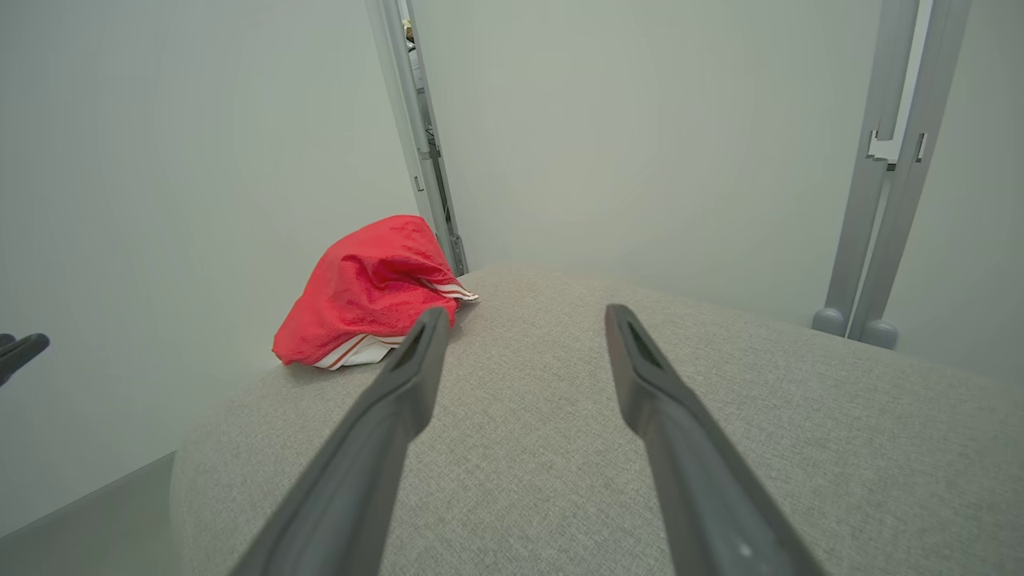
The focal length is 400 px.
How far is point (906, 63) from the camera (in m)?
0.45
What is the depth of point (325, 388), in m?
0.40
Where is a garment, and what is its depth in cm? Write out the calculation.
Location: (382, 278)
Edge pixels: (273, 341), (444, 258)
Apparent size = √((444 - 273)² + (341 - 258)²) = 190 px
Physical size ≈ 20.5 cm
Distance = focal length · physical size / apparent size = 400 · 20.5 / 190 = 43.2 cm
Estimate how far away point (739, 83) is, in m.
0.58
